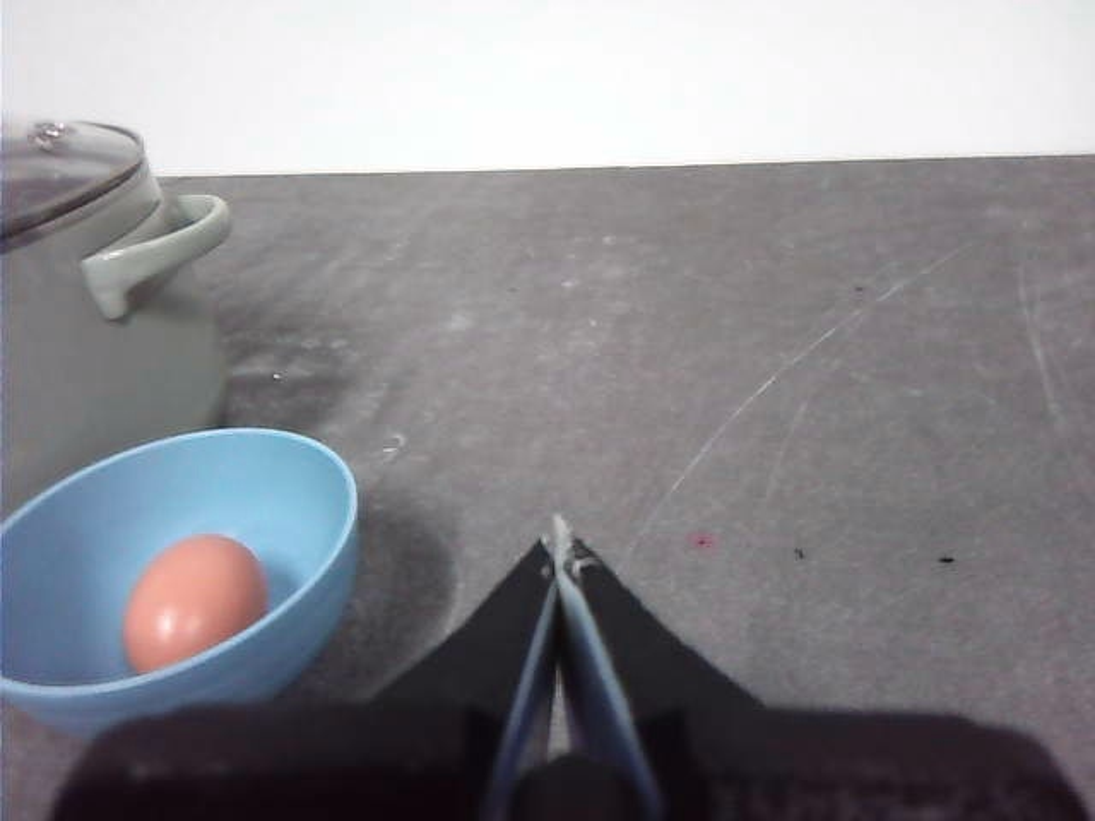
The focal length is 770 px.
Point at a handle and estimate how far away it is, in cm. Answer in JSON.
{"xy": [156, 252], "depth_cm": 28.9}
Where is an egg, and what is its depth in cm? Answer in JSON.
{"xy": [197, 599], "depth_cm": 25.2}
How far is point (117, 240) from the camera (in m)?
0.30
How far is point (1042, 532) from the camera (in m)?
0.30
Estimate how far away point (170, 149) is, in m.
0.82
